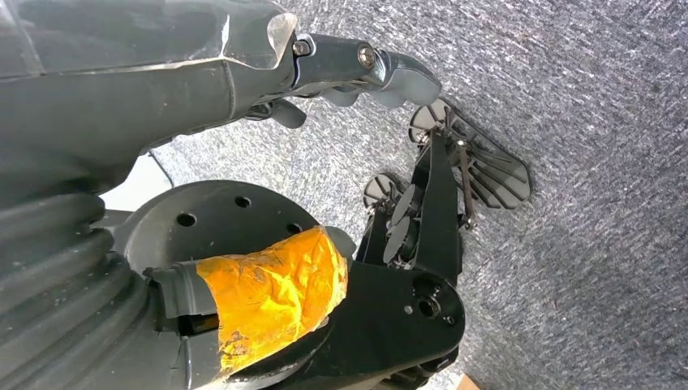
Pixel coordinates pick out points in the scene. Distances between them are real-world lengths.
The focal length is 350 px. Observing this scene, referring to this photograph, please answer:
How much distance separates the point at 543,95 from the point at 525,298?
1.272 feet

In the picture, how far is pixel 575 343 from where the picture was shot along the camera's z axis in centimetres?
65.3

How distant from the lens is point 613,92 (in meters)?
0.51

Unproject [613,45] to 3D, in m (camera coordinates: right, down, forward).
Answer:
(0.383, -0.217, 0.493)

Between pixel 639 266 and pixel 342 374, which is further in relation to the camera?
pixel 639 266

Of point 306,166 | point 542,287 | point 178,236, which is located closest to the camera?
point 178,236

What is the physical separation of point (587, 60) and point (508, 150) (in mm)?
174

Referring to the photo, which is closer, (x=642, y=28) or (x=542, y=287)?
(x=642, y=28)

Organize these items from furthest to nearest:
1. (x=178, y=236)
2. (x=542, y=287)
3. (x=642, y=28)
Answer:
(x=542, y=287), (x=642, y=28), (x=178, y=236)

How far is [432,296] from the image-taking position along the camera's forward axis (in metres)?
0.32

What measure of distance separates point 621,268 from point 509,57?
0.39 m

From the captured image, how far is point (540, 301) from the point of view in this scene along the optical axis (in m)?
0.67

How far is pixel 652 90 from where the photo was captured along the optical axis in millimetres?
480

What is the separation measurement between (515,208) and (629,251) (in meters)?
0.18

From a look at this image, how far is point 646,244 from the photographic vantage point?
53.4 cm

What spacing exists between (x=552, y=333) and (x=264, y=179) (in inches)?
32.56

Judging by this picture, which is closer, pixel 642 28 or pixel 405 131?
pixel 642 28

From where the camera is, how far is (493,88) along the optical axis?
604mm

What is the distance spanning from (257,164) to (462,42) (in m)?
0.68

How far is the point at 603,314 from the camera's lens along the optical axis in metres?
0.60

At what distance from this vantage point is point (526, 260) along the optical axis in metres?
0.66

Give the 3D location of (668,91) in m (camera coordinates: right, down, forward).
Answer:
(0.440, -0.145, 0.471)

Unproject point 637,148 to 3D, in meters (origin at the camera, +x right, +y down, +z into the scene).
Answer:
(0.428, -0.073, 0.507)
